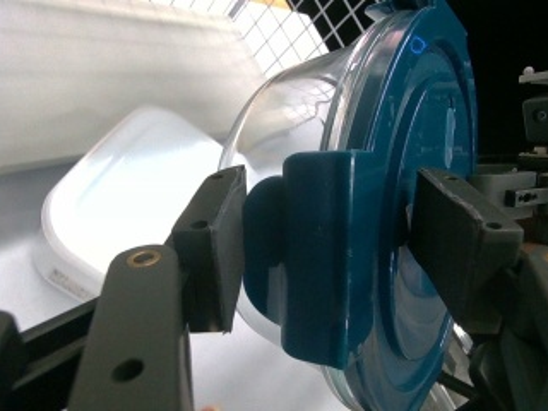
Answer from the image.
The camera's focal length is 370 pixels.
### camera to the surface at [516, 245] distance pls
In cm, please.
7.2 cm

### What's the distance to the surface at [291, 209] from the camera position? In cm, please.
9.5 cm

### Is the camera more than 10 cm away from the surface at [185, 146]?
yes

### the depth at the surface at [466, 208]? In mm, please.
81 mm

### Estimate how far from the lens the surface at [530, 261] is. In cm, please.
6.8 cm

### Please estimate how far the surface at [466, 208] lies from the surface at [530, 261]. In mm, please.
18 mm

